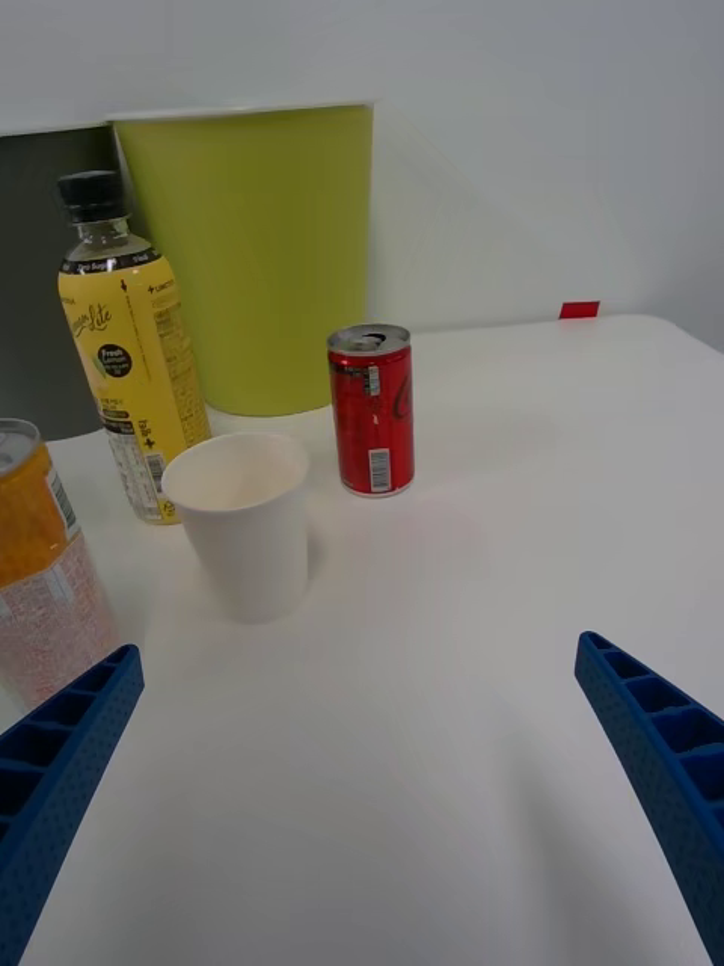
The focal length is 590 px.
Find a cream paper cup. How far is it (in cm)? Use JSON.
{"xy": [240, 522], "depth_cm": 26.7}
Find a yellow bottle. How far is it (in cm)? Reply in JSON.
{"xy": [131, 379], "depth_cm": 33.4}
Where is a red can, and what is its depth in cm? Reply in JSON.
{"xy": [371, 408], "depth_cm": 36.0}
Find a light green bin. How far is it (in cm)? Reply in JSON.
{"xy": [258, 249], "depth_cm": 43.5}
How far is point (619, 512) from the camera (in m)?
0.37
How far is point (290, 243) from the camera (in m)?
0.44
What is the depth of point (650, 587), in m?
0.31
